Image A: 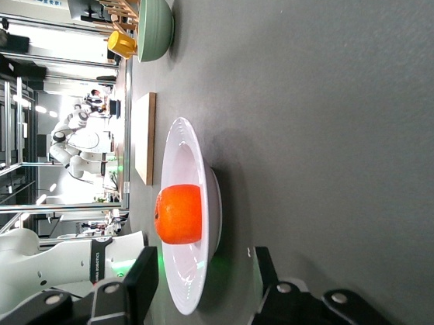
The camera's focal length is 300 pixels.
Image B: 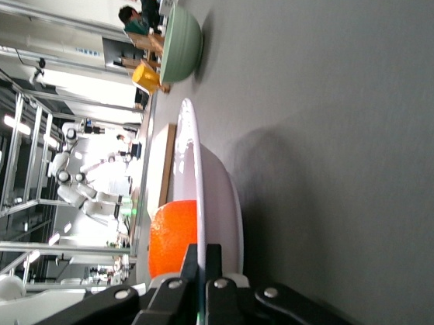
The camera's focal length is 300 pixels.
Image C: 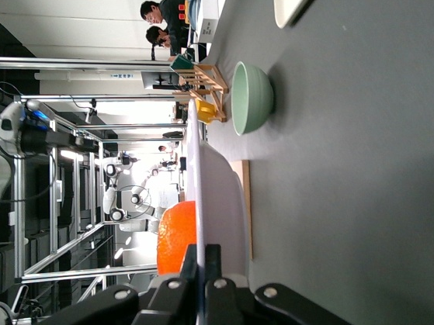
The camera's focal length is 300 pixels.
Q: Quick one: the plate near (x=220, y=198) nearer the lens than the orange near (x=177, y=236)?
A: yes
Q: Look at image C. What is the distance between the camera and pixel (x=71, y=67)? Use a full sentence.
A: From the lens, pixel (x=71, y=67) is about 138.0 cm away.
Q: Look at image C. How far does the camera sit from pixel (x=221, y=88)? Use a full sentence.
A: The camera depth at pixel (x=221, y=88) is 95.4 cm.
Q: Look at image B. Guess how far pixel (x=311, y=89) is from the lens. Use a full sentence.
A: The camera depth at pixel (x=311, y=89) is 17.1 cm.
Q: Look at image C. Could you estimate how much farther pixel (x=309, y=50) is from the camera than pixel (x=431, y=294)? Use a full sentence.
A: The range offset of pixel (x=309, y=50) beyond pixel (x=431, y=294) is 17.5 cm.
